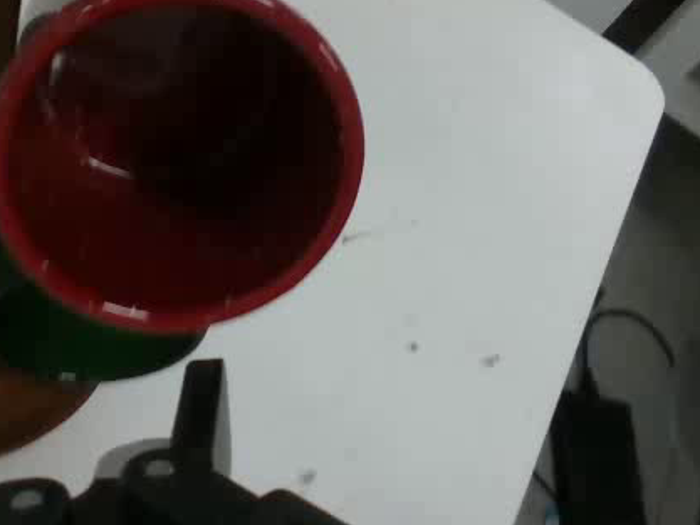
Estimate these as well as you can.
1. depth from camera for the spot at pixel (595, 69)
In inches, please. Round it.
Maybe 28in.
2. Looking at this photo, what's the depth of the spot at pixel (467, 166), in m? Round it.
Its depth is about 0.62m.
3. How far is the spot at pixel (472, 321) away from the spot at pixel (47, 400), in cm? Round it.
Best guess: 24cm.
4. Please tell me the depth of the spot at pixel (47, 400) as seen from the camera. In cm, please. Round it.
Looks like 44cm.
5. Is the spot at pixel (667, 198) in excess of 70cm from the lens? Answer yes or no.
Yes.
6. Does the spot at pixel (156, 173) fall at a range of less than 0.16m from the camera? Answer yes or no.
No.
